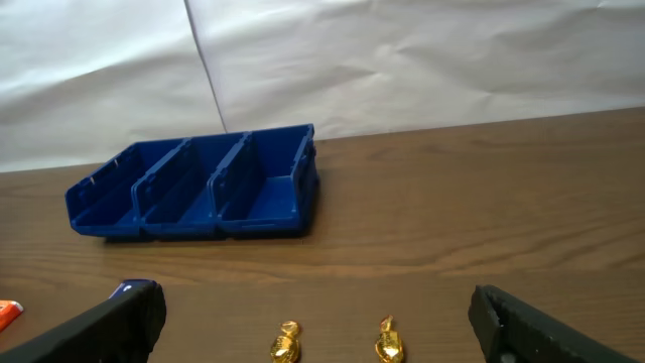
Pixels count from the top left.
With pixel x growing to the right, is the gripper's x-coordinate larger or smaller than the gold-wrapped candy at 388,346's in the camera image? smaller
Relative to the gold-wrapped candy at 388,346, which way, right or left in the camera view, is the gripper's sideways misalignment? left
